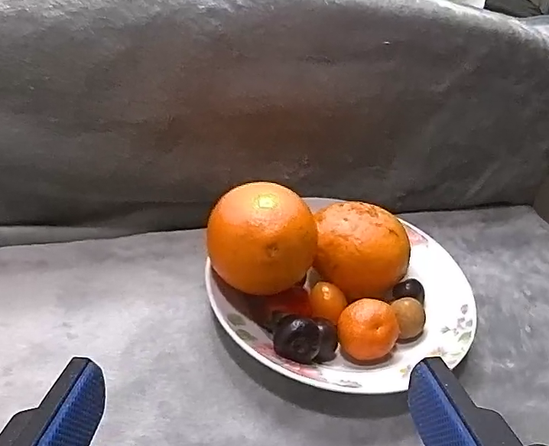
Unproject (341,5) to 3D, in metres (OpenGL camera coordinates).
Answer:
(0.048, 0.152, -0.304)

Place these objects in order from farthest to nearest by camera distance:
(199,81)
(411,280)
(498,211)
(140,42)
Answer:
(498,211)
(411,280)
(199,81)
(140,42)

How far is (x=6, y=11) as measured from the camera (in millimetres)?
231

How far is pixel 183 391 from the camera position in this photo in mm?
249

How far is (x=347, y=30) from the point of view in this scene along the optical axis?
12.32 inches

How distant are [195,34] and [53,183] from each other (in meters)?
0.145

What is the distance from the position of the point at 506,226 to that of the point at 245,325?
1.019 ft

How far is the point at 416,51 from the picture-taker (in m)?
0.340

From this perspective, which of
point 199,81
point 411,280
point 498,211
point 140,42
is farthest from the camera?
point 498,211

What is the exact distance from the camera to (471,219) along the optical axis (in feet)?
1.448

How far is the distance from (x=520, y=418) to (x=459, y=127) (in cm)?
25.4

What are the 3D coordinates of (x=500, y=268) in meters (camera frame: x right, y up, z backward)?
(0.202, -0.039, -0.384)

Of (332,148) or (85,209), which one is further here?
(332,148)

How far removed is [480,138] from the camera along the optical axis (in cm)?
40.9

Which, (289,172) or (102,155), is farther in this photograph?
(289,172)

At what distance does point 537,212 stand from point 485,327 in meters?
0.267

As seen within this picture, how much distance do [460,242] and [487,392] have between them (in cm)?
16.7

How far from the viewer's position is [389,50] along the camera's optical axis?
332 millimetres

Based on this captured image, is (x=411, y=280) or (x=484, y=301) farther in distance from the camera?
(x=484, y=301)

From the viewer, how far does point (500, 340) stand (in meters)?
0.314

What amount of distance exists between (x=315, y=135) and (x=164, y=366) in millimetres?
200

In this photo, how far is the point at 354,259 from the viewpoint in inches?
11.48

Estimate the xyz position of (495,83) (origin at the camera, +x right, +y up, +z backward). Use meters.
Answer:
(0.200, 0.126, -0.379)
